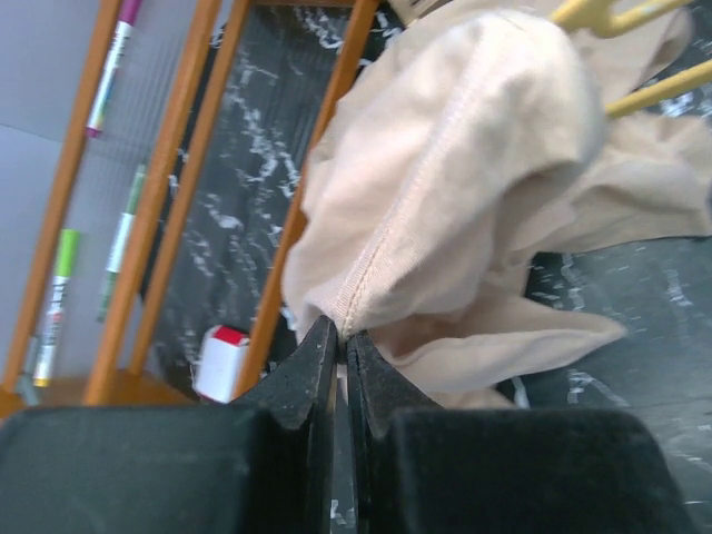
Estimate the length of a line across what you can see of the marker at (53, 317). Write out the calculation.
Real size ≈ 14.1 cm
Endpoints: (39, 386), (71, 230)
Size in the image = √((71 - 39)² + (386 - 230)²) = 159 px
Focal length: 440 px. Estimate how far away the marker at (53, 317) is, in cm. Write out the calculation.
Depth = focal length × real size / size in the image = 440 × 14.1 / 159 = 39.0 cm
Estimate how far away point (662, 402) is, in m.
0.30
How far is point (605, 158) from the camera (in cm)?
30.1
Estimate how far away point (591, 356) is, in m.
0.33
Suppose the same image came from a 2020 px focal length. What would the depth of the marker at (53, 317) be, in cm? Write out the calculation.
Depth = focal length × real size / size in the image = 2020 × 14.1 / 159 = 179.1 cm
